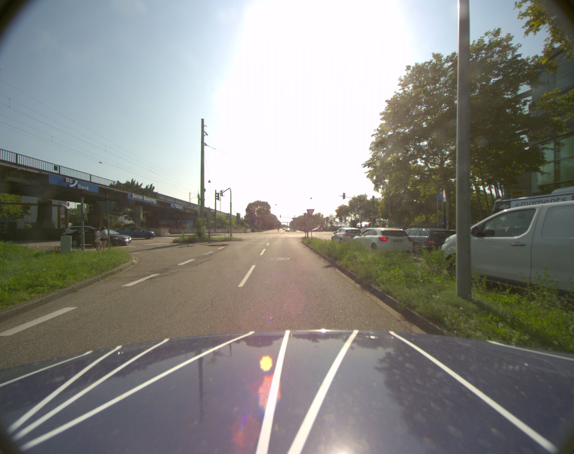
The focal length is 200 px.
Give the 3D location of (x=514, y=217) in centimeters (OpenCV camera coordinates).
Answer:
(461, -24, 411)

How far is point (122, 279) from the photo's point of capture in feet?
22.7

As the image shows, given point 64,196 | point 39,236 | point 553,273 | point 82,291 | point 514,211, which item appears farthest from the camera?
point 64,196

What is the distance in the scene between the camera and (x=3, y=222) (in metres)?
56.6

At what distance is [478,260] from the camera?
4609 millimetres

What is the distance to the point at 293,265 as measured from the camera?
870 centimetres

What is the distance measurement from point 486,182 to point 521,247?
69.9ft

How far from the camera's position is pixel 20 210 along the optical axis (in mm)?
50110

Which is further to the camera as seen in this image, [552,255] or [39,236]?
[39,236]

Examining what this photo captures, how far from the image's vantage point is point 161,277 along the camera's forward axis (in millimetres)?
7083

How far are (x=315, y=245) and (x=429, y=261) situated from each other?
9.77 m

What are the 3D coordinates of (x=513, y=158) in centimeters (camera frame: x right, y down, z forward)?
(1673, -524, 1498)

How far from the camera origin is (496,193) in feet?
163

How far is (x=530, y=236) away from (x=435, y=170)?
60.4 ft

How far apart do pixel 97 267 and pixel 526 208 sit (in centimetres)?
1681

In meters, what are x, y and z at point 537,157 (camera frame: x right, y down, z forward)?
(15.71, -4.52, 12.70)

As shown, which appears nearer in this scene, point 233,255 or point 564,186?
point 233,255

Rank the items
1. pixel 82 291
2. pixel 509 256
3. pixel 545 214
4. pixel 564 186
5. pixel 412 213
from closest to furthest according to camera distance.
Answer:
1. pixel 545 214
2. pixel 509 256
3. pixel 82 291
4. pixel 564 186
5. pixel 412 213

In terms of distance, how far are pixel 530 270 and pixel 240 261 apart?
9.18 metres

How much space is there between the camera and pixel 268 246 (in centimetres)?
1649

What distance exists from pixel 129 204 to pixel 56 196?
1074 centimetres

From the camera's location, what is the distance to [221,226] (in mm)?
58197

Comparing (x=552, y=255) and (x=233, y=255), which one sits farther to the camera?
(x=233, y=255)
